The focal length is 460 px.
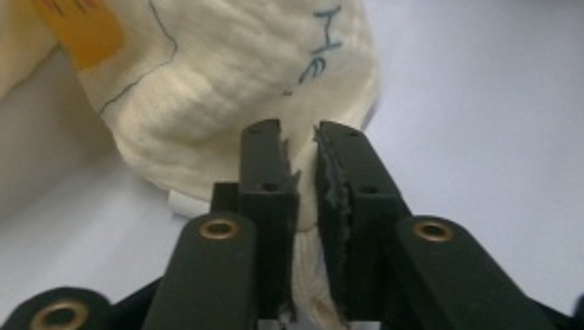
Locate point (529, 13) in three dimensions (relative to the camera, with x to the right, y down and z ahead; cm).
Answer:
(8.2, -5.2, 16.4)

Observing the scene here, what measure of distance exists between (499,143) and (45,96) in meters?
0.128

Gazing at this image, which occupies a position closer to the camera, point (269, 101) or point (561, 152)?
point (269, 101)

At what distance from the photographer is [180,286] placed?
0.204 ft

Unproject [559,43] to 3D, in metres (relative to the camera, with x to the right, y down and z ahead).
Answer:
(0.088, -0.040, 0.157)

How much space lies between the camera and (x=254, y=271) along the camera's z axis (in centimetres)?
6.7

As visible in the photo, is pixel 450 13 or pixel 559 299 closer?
pixel 559 299

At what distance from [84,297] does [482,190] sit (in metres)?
0.100

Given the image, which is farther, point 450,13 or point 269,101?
point 450,13

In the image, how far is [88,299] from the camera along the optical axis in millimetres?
61

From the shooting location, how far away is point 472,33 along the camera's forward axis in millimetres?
156

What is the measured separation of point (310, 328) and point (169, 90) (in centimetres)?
6.1

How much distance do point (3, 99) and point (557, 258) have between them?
5.95 inches

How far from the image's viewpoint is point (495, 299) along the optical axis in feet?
0.203

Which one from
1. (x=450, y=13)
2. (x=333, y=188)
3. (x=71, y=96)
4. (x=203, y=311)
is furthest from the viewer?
(x=450, y=13)

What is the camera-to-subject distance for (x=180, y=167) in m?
0.100

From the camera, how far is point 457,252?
72mm

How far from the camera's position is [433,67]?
0.146 meters

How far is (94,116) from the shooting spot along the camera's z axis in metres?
0.124

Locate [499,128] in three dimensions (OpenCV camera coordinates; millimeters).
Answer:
(59, -10, 135)

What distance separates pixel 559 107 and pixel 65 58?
0.148m

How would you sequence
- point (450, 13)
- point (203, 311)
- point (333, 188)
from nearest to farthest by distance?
point (203, 311) < point (333, 188) < point (450, 13)

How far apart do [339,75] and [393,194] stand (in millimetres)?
41
